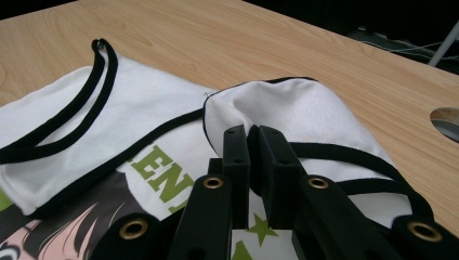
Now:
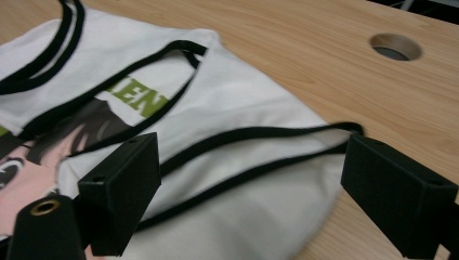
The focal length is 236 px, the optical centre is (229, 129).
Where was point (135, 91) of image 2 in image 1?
[157, 163]
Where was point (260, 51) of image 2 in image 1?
hidden
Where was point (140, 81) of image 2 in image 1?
[163, 150]
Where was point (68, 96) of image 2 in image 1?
[85, 164]
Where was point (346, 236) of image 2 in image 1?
out of view
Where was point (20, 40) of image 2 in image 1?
[49, 88]
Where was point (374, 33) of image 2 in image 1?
[434, 106]
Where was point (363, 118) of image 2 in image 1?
hidden
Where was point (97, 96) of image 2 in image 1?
[117, 168]
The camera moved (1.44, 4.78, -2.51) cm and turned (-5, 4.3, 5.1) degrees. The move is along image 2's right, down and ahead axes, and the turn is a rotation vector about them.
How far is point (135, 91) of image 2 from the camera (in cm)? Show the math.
In image 1: (157, 163)
Lens distortion: small
Without the rotation = (157, 163) rotated by (5, -4.3, -5.1) degrees = (140, 150)
Shift in y = 150 − 91 = 59 px
Pixels from centre = 150 − 129 = 21 px
Depth = (focal length × move down − pixels from centre × move ahead) ÷ shift = (236 × 4.78 − 21 × (-2.51)) ÷ 59 = (1128.08 − (-52.71)) ÷ 59 = 1180.79 ÷ 59 = 20.0 cm
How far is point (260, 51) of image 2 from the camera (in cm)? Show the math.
In image 1: hidden, so can't triangulate
Depth ≈ 23.6 cm
